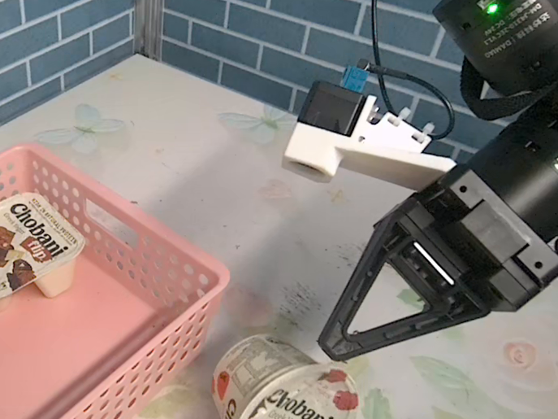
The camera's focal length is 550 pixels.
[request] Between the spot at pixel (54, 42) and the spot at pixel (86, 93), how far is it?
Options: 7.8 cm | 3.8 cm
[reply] 7.8 cm
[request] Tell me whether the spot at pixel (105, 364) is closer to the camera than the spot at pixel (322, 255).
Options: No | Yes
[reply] Yes
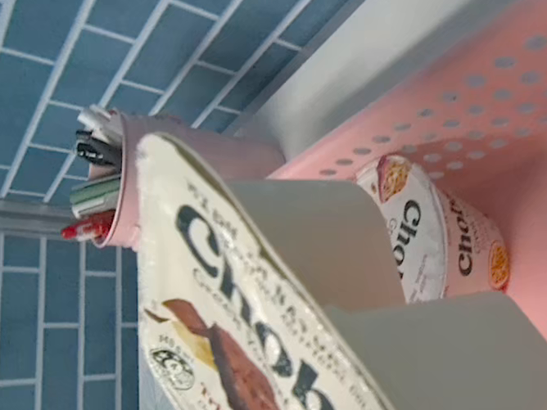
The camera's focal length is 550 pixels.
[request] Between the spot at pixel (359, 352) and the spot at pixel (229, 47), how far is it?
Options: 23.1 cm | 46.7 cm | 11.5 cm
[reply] 46.7 cm
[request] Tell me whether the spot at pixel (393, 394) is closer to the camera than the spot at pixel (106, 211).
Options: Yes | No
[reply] Yes
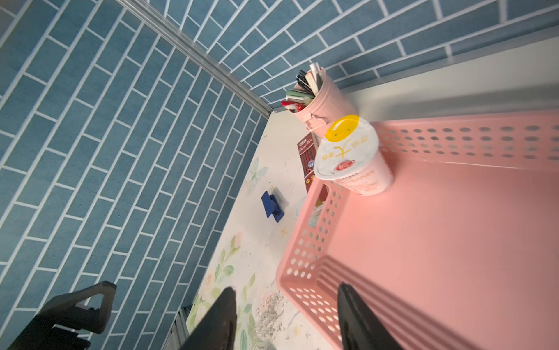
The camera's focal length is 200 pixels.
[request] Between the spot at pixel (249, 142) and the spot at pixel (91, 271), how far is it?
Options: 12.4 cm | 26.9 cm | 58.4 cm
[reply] 58.4 cm
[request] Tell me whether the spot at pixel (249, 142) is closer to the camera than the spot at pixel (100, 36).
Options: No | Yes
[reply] No
